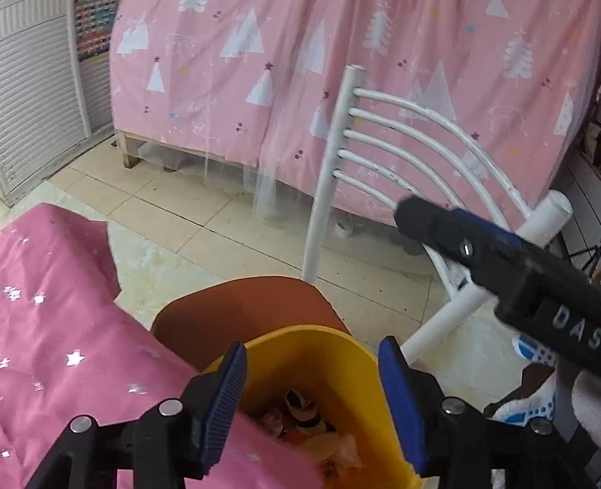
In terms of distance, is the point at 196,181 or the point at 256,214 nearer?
the point at 256,214

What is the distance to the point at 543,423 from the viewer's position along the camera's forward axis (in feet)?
0.183

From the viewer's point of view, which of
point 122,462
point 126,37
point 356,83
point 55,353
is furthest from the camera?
point 126,37

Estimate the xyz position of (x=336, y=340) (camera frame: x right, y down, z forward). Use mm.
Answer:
(39, 104, 330)

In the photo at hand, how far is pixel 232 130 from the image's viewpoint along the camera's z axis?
1214 millimetres

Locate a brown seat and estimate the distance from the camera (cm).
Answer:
(247, 305), 61.3 cm

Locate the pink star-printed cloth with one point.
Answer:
(18, 356)

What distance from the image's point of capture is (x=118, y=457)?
0.190 ft

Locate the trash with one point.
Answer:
(309, 425)

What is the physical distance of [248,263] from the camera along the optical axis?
1244mm

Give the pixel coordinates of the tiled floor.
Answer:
[186, 213]

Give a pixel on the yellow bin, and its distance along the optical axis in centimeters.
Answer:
(339, 366), 35.5 centimeters

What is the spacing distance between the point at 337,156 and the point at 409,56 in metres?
0.719

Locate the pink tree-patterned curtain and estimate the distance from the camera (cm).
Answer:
(360, 39), 90.8 cm

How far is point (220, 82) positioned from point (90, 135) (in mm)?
1352

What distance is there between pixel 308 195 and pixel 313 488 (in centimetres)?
120.2

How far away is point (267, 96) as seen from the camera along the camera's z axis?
42.92 inches

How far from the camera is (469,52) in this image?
0.809 meters

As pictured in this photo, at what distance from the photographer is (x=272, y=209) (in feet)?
4.426

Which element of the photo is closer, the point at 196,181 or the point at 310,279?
the point at 310,279

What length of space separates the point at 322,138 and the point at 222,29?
64.7 cm

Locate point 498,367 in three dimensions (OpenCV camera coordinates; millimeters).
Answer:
(802, 483, 1016)

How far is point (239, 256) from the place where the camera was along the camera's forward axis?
126.2 centimetres
